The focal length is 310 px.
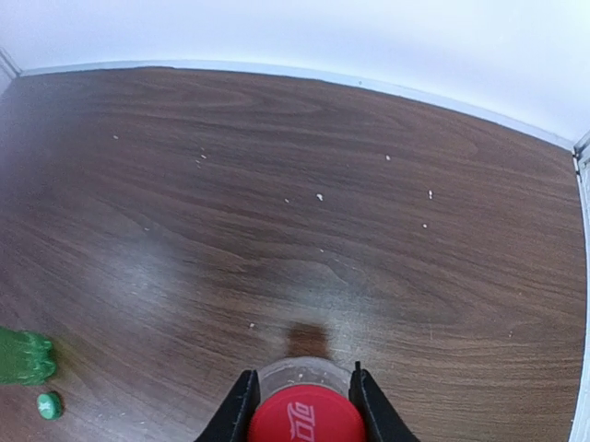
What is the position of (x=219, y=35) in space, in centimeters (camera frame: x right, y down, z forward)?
(-10.8, -24.9, 36.4)

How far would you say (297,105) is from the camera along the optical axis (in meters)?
0.353

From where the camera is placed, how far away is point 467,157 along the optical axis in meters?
0.316

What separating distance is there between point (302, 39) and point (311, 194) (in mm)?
204

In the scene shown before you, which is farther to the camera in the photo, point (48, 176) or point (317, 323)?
point (48, 176)

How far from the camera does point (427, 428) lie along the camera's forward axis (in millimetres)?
215

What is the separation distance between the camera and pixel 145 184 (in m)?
0.322

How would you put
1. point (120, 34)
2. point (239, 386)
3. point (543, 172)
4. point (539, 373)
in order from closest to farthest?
1. point (239, 386)
2. point (539, 373)
3. point (543, 172)
4. point (120, 34)

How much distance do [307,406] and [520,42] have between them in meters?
0.389

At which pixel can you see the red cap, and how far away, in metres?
(306, 419), 0.066 metres

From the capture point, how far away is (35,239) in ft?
0.994

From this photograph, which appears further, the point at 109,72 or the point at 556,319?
the point at 109,72

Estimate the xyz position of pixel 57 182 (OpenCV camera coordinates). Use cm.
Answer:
(-32.7, -5.0, 33.4)

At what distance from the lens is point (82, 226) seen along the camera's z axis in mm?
306

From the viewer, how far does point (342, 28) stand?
317 millimetres

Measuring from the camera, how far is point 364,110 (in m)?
0.346

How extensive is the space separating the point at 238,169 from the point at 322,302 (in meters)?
0.160

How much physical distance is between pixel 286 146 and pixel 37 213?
346 millimetres
